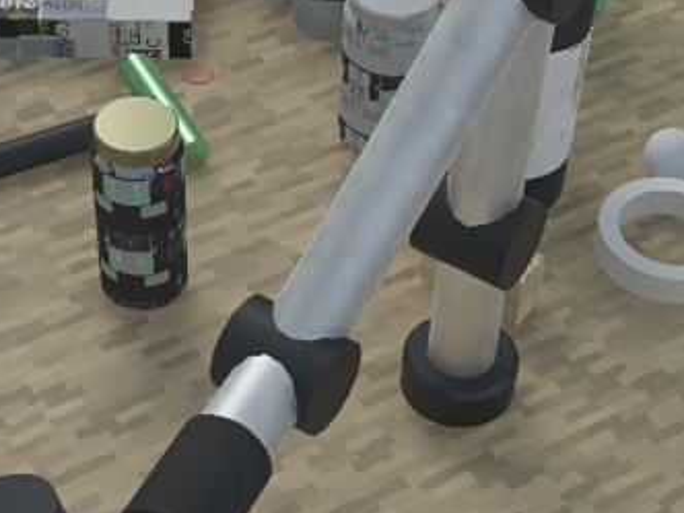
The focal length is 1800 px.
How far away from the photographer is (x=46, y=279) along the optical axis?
1257 millimetres

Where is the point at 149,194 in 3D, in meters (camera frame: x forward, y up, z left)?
(1.156, 0.040, 0.124)

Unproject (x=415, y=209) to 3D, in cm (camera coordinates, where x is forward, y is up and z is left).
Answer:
(97.2, 2.6, -3.9)

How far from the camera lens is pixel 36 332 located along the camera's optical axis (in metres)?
1.22

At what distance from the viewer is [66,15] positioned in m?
1.40

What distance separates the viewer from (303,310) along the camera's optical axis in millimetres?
974

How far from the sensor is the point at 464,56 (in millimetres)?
951

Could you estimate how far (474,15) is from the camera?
94.9 centimetres

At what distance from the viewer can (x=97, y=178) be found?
45.66 inches

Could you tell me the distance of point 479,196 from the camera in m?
1.05

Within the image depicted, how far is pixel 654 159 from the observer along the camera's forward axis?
1.33 meters

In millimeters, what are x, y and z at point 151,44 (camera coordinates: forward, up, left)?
(1416, 167, 150)
